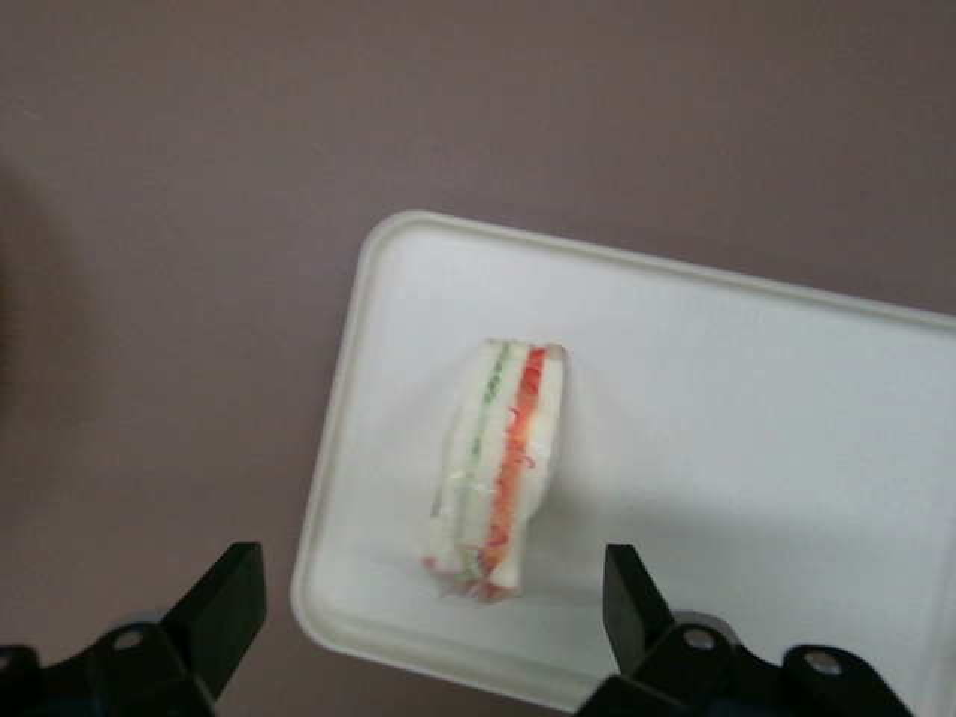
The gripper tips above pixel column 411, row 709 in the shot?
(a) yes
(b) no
(a)
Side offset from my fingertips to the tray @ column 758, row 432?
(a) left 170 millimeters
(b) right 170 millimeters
(b)
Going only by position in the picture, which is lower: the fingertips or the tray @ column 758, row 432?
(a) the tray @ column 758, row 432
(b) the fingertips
(b)
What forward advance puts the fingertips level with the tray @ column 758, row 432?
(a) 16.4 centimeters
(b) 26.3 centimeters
(a)
